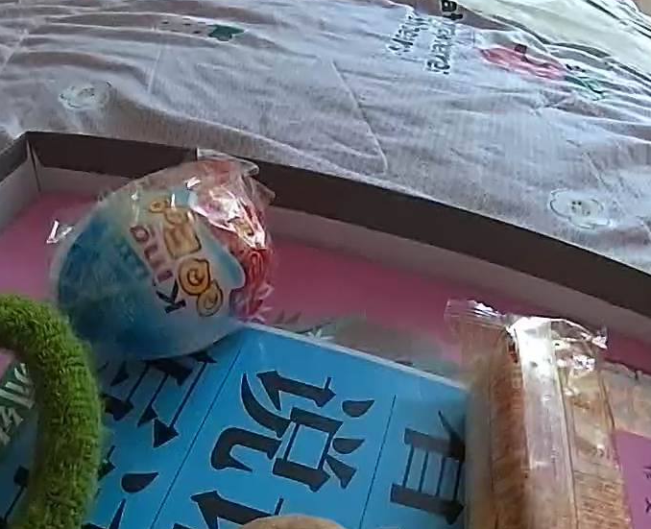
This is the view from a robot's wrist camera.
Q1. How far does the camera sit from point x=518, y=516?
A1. 12.4 cm

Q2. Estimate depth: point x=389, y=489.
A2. 15.2 cm

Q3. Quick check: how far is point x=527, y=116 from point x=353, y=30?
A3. 17.8 cm

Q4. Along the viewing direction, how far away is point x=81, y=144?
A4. 23.4 cm

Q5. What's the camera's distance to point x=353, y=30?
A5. 46.3 cm

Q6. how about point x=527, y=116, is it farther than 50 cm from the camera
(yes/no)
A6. No

